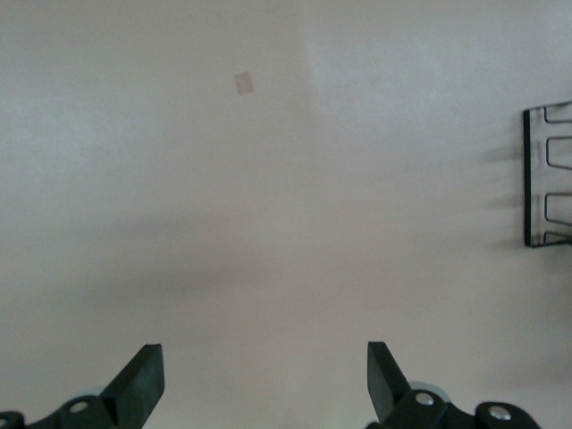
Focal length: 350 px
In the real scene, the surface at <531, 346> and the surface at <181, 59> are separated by 30.1 in, point to point.
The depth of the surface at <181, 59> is 20.1 in.
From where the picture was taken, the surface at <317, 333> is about 23.8 in away.
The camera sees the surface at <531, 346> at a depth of 24.3 in.
